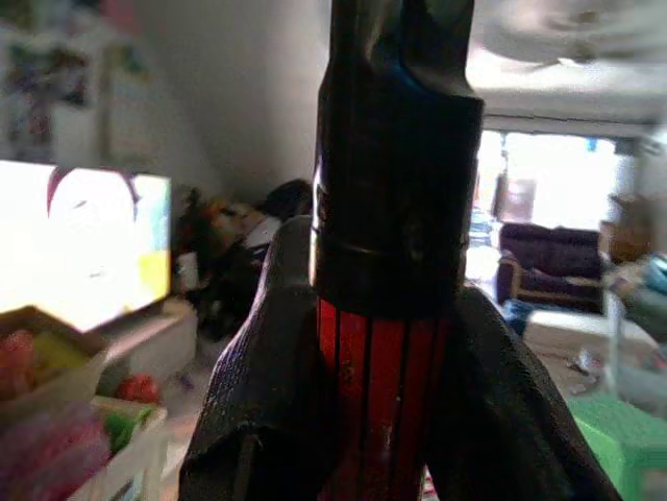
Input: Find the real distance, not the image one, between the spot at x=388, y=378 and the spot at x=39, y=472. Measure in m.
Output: 0.99 m
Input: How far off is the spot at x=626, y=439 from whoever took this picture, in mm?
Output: 1033 mm
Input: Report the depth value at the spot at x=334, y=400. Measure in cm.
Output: 7 cm
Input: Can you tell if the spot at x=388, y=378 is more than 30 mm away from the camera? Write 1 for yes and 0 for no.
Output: 1
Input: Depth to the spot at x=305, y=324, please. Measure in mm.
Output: 66 mm
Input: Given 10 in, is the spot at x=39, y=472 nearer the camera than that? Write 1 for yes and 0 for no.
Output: 0
